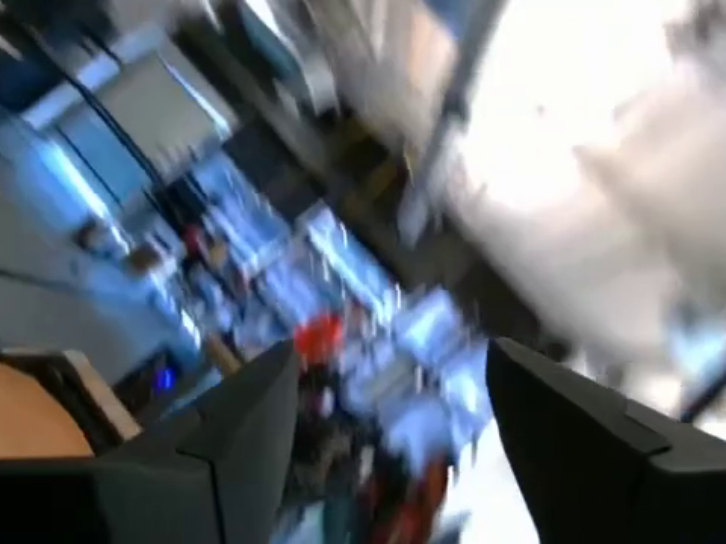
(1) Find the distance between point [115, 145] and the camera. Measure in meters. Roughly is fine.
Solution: 4.9
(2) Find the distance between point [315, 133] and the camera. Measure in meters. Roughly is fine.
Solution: 5.1
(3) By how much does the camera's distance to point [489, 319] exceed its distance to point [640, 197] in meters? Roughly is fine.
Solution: 1.7
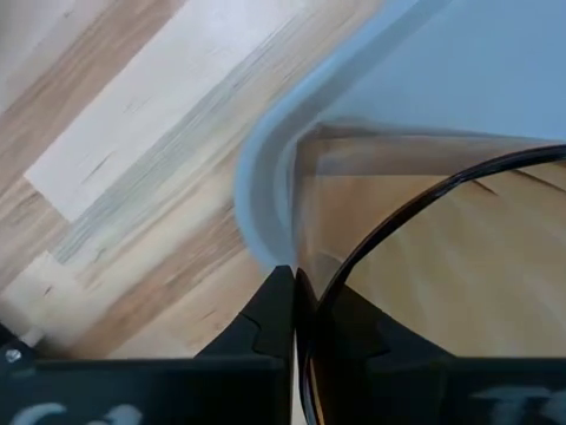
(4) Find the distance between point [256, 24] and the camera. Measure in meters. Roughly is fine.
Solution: 0.2
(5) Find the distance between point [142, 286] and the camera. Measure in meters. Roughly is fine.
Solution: 0.3
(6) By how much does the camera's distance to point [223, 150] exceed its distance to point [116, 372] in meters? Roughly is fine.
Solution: 0.2
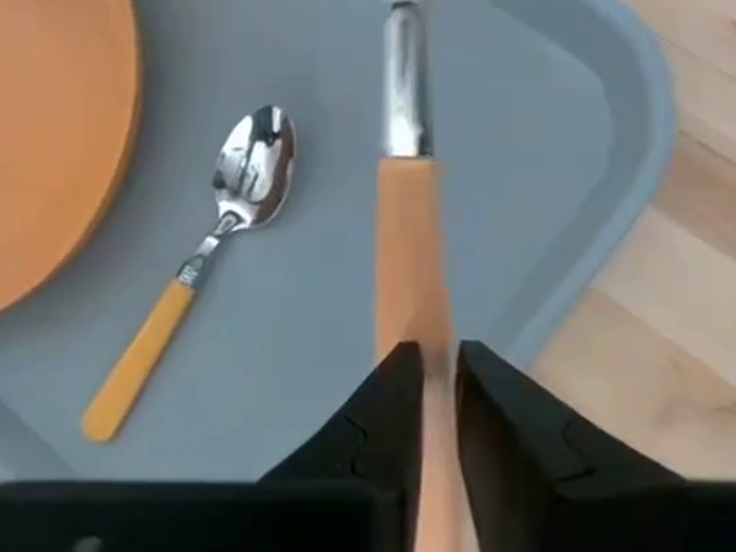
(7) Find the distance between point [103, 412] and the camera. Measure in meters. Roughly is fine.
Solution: 0.3
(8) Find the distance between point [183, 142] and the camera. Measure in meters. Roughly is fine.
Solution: 0.3
